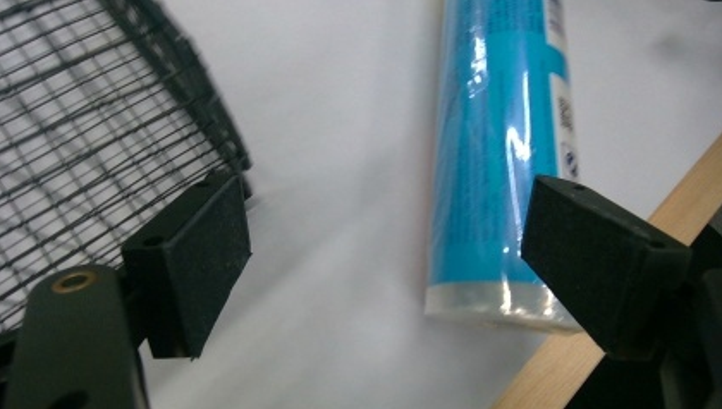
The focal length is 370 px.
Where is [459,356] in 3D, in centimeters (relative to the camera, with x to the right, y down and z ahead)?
(4.3, 6.7, 16.3)

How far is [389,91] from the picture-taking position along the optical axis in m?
0.210

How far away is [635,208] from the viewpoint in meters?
0.199

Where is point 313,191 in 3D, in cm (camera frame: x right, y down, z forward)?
(-2.3, -0.6, 18.5)

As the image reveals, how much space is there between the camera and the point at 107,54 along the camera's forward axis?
7.85 inches

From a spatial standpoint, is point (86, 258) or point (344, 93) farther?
point (344, 93)

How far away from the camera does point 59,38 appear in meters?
0.200

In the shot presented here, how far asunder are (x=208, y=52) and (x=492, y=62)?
151 millimetres

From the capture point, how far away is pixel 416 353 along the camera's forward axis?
0.533ft

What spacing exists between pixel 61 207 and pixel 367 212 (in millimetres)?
140

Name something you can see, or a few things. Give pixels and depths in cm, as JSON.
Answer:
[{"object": "tube", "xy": [499, 153], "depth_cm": 14.4}]

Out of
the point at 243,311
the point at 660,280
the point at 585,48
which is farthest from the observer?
the point at 585,48

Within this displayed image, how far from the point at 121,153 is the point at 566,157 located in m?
0.200

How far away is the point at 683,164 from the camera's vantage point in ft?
0.696

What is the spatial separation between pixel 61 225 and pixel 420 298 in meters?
0.165

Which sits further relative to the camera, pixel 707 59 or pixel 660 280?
pixel 707 59

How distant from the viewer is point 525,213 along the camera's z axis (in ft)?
0.437

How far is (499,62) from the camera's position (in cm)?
15.8
